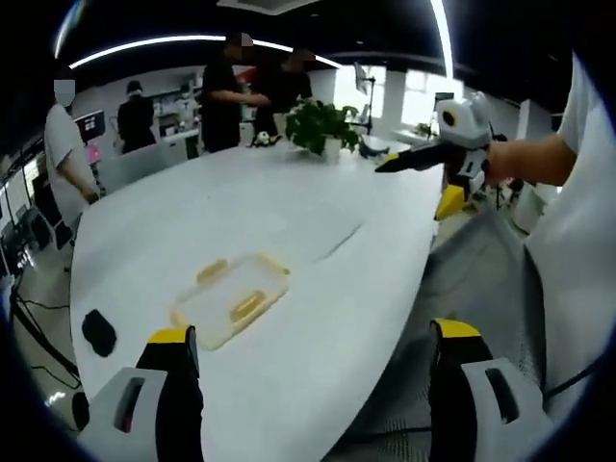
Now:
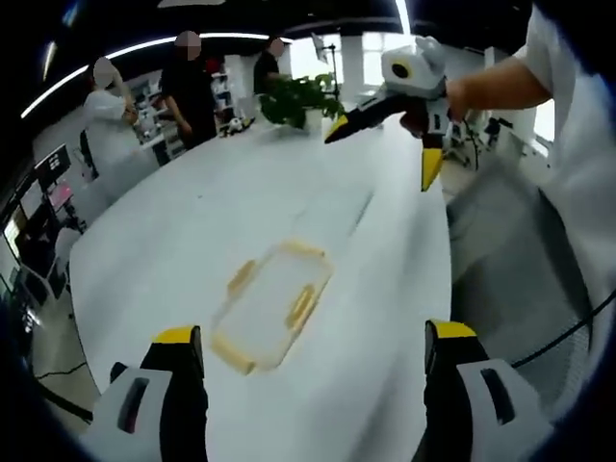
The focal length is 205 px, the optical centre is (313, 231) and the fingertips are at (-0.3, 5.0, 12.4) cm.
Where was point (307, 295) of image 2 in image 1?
[256, 300]
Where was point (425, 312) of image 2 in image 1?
[371, 343]
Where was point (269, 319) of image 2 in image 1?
[220, 309]
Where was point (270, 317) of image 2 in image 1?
[224, 309]
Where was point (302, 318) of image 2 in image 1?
[248, 317]
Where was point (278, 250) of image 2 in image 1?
[252, 259]
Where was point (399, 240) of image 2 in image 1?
[366, 275]
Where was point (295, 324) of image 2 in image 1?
[239, 321]
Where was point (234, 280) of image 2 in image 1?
[204, 271]
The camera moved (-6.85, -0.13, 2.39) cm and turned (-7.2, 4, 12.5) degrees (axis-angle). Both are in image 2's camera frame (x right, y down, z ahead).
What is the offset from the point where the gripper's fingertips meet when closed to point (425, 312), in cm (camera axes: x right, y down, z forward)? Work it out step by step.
Same point in image 1: (371, 343)
Lens distortion: too large to triangulate
Depth by eye ~ 22.4 cm
Right of the camera ~ 14.8 cm
Down from the camera ~ 10.6 cm
From the fingertips = (right, down, depth) - fingertips = (14.8, 10.6, 22.4) - (-0.3, 5.0, 12.4) = (15.1, 5.6, 10.0) cm
Between the fingers? no
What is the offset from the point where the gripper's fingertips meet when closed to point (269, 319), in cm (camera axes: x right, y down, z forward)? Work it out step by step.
Same point in image 1: (220, 309)
Lens distortion: too large to triangulate
Depth by eye ~ 24.0 cm
Right of the camera ~ -5.5 cm
Down from the camera ~ 11.1 cm
From the fingertips = (right, down, depth) - fingertips = (-5.5, 11.1, 24.0) - (-0.3, 5.0, 12.4) = (-5.2, 6.1, 11.6) cm
Between the fingers? no
